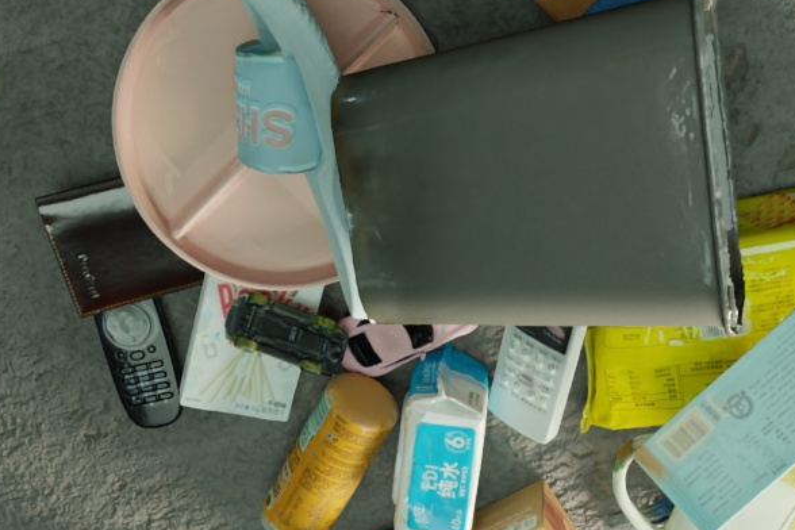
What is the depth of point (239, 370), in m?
0.91
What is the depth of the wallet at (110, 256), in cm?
90.9
